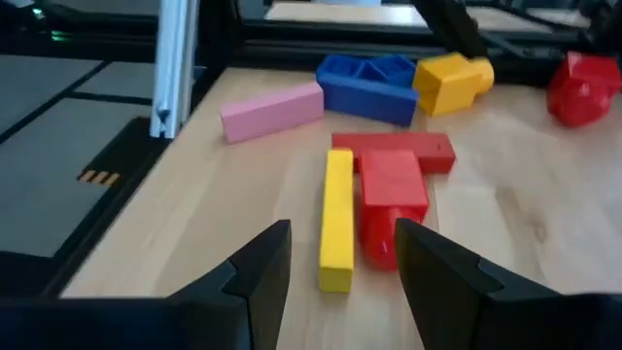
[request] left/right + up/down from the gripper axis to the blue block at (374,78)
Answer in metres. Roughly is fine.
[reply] right by 0.04 m, then up by 0.04 m
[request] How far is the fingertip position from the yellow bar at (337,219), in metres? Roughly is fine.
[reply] 0.03 m
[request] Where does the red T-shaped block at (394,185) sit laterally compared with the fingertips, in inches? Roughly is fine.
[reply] right by 1 in
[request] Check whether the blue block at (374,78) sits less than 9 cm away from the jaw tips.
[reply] no
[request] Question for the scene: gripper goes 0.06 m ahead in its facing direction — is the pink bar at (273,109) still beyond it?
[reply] yes
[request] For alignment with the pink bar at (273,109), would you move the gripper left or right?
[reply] left
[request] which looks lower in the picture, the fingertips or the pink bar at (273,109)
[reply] the fingertips
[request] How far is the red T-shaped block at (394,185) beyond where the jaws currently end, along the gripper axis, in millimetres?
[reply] 41 mm
